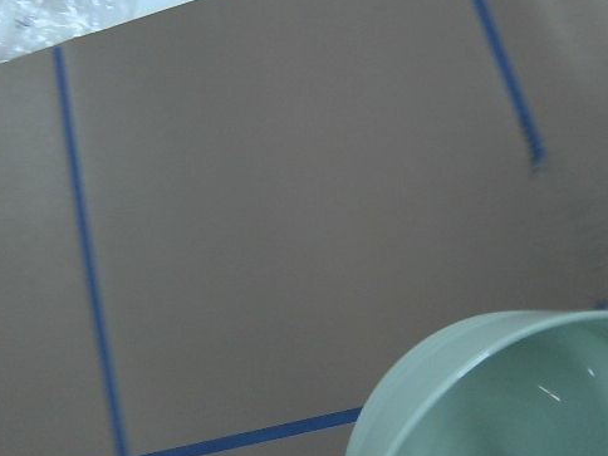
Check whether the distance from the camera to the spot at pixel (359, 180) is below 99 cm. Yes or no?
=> Yes.
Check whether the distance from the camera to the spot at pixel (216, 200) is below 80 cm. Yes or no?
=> Yes.
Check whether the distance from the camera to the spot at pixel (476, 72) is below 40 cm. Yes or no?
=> No.
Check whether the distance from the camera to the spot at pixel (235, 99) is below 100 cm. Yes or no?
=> Yes.
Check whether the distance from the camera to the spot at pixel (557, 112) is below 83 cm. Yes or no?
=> Yes.
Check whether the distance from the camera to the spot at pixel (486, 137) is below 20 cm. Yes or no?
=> No.
